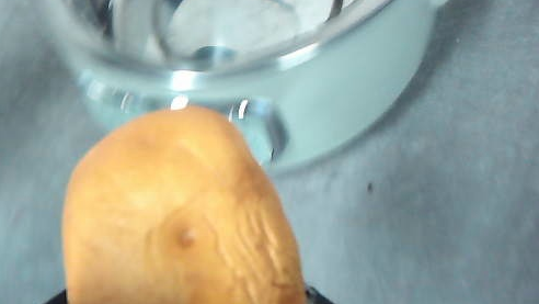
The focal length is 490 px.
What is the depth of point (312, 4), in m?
0.367
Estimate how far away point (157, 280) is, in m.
0.093
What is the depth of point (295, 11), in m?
0.366
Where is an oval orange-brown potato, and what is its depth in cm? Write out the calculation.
Position in the image: (186, 296)
Edge pixels: (68, 299), (302, 280)
Size in pixels = √((302 − 68)² + (299 − 280)²) = 235 px
Actual size ≈ 4.9 cm
Depth = focal length × actual size ÷ size in pixels = 490 × 4.9 ÷ 235 = 10.2 cm
